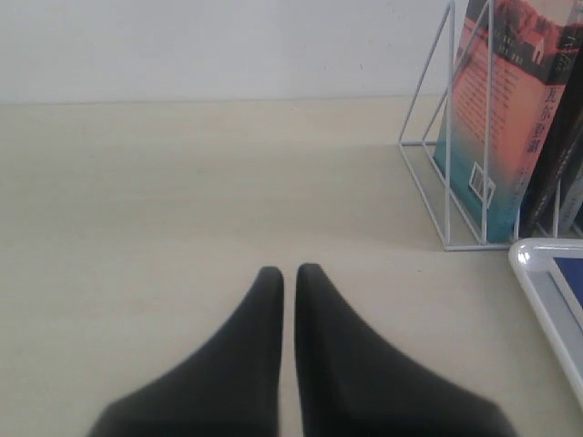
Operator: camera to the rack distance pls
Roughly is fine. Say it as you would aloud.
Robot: Fifty-seven centimetres.
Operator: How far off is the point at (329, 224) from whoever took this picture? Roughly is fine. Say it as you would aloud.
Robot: Forty-three centimetres.
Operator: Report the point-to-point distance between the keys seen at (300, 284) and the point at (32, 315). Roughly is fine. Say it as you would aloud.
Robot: Can't see any keys.
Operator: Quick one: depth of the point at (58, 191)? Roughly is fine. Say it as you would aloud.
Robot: Forty-eight centimetres.
